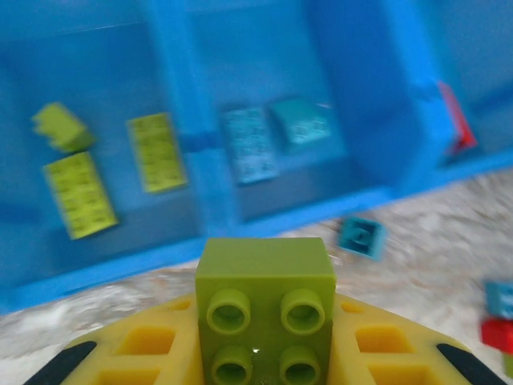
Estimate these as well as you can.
Scanning the image from left to right, is the teal lego at pixel <363, 237> passed before the yellow-green lego at pixel <264, 281>?
no
If this photo were printed as a transparency, would the teal lego at pixel <363, 237> appear on the left or right when viewed face-down?
left
Using a camera frame where z increases straight out from the lens, is the z value of the teal lego at pixel <363, 237> larger than that of the yellow-green lego at pixel <264, 281>?
yes
